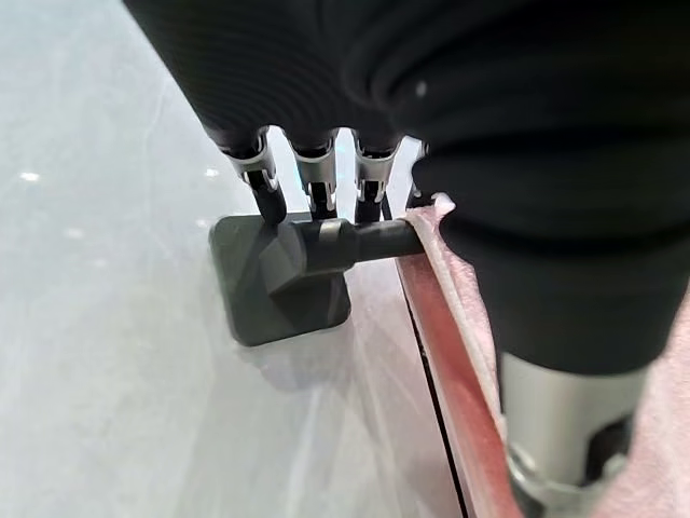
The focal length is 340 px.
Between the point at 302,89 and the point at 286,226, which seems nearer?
the point at 302,89

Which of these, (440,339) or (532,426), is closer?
(532,426)

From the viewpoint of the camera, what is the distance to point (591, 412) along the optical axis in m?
0.059

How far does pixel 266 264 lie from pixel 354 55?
0.133 m

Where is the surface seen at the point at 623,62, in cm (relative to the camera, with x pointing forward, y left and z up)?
(3.5, -2.9, 2.3)

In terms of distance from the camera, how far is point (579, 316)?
0.051m

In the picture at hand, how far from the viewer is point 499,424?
0.409 feet

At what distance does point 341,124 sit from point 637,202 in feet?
0.230

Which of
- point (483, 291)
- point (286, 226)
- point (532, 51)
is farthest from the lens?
point (286, 226)

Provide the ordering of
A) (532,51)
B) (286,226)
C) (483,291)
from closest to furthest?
(532,51) → (483,291) → (286,226)

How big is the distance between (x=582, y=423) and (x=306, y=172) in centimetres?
14.3

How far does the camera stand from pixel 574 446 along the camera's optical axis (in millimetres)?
63

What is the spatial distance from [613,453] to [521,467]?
0.018m

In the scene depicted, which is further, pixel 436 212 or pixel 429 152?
pixel 436 212

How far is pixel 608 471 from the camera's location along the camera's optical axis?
0.228 ft

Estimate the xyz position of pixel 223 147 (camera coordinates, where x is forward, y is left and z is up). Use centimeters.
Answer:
(12.9, 4.9, 5.0)

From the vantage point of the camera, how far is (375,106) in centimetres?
6.6

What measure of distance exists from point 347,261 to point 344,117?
0.176 ft

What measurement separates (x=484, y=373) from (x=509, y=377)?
0.211 ft

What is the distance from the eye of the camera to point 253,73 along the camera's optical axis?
69mm

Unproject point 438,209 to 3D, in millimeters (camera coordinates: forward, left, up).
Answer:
(143, -36, 29)

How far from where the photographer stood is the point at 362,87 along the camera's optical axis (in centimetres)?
6.2

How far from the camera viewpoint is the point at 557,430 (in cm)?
6.2
